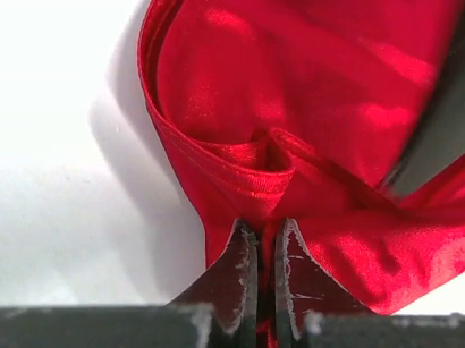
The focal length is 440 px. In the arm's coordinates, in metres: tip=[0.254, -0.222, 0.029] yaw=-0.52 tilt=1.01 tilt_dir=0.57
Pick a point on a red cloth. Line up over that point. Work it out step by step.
Red cloth: at (298, 23)
Where the gripper would land: (231, 217)
Gap right in the image ≈ 0.034 m
Gap up in the image ≈ 0.079 m
Image right, in the arm's axes = (cos(yaw), sin(yaw)) = (cos(-0.52), sin(-0.52)) = (0.868, -0.497)
Image up, in the arm's axes = (-sin(yaw), cos(yaw)) = (0.497, 0.868)
Move = gap right × image right + gap up × image up = 0.034 × (0.868, -0.497) + 0.079 × (0.497, 0.868) = (0.069, 0.052) m
Goal = tip + move = (0.254, -0.222) + (0.069, 0.052) = (0.323, -0.170) m
Length of the move = √(0.069² + 0.052²) = 0.086 m
Lined up before moving (within 0.02 m)? 0.086 ≥ 0.02, so no
